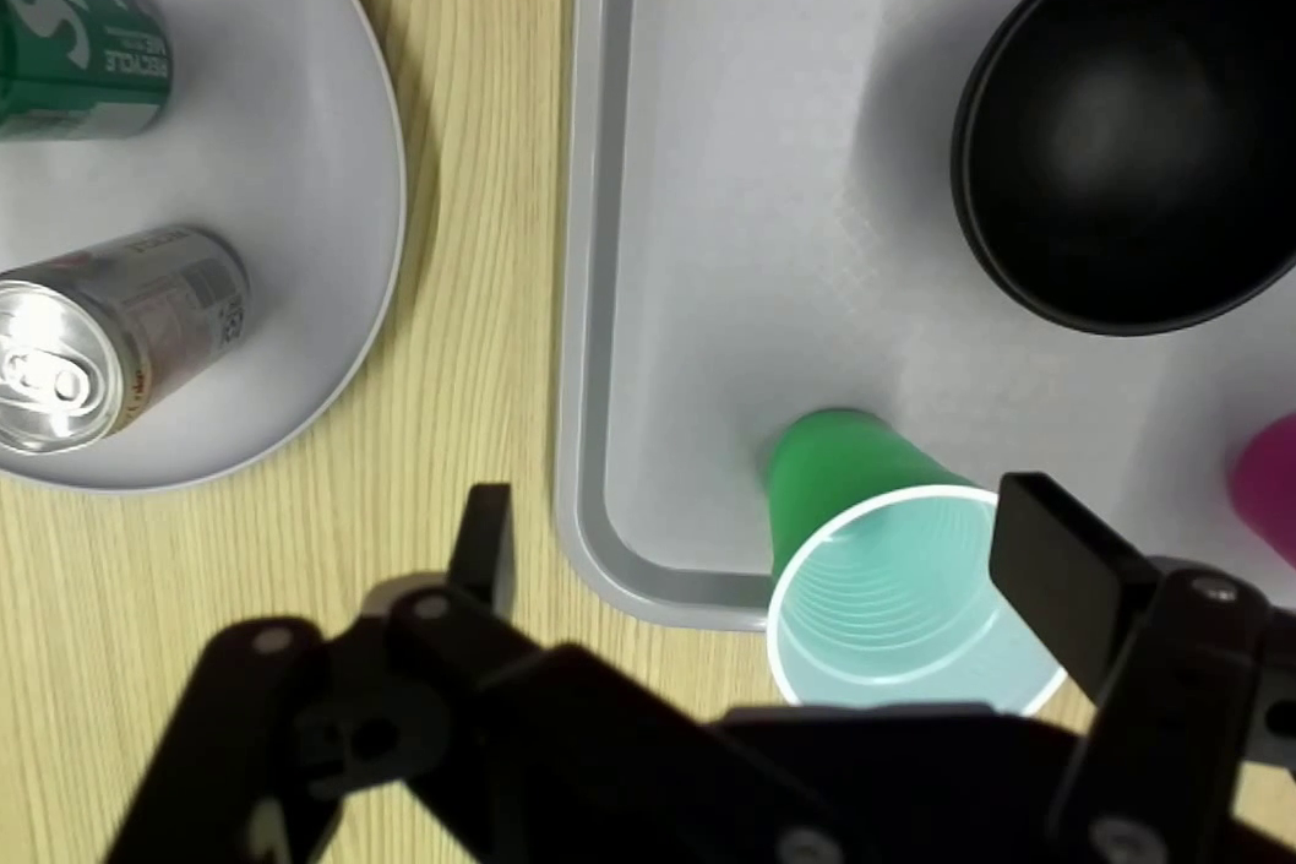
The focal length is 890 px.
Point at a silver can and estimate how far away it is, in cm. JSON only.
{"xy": [91, 329], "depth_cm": 26.1}
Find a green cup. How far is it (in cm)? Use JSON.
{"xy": [897, 629], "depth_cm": 32.4}
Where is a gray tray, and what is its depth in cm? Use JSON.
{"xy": [782, 292], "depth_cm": 35.4}
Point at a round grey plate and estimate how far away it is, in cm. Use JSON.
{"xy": [265, 163], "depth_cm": 34.5}
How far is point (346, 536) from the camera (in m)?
0.398
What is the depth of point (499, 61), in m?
0.333
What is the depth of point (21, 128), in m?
0.265
